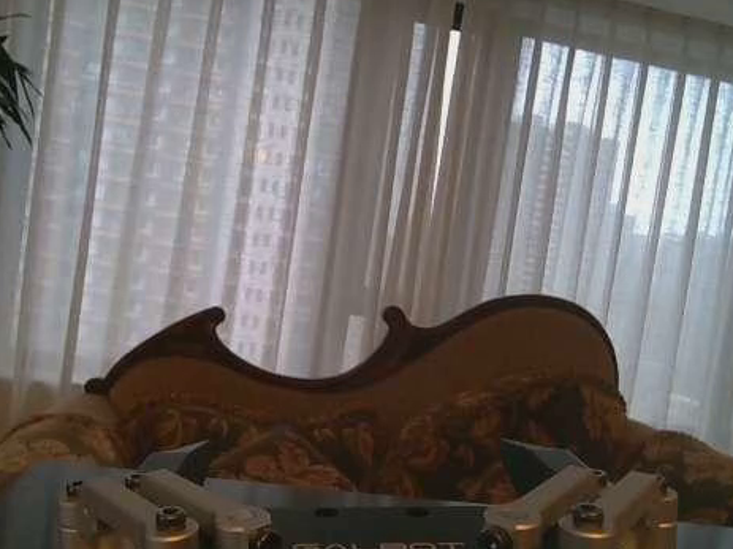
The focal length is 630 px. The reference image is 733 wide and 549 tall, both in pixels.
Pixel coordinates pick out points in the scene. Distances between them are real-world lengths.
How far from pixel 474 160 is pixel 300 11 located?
3.013 feet

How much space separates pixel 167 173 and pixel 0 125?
61.7 cm

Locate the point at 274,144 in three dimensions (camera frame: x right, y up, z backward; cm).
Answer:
(-36.2, 50.7, -245.6)

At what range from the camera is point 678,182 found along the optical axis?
2.87 m

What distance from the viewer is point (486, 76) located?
268.2 centimetres

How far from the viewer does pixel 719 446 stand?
289.0 cm

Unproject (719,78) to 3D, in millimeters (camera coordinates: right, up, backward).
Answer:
(1563, 869, -2909)

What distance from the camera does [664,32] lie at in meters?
2.84

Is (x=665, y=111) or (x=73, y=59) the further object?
(x=665, y=111)

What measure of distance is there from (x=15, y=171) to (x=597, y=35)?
7.999 ft

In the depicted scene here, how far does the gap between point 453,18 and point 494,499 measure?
1946 mm

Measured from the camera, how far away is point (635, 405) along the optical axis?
280.8cm

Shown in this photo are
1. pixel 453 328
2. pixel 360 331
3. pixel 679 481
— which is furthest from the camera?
pixel 360 331

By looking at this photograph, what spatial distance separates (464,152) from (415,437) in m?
1.38

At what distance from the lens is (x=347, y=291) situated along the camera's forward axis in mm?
2533

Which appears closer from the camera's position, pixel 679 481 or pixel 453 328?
pixel 679 481

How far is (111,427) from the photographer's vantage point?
1507 millimetres

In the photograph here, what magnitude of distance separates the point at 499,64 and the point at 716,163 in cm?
110.2

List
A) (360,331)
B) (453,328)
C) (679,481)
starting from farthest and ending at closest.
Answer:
(360,331), (453,328), (679,481)

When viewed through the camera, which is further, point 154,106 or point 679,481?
point 154,106

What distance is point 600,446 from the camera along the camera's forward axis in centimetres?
176.6

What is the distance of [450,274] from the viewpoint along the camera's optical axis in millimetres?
2643

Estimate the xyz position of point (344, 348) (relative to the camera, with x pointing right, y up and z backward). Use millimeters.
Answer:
(-93, -304, -2532)
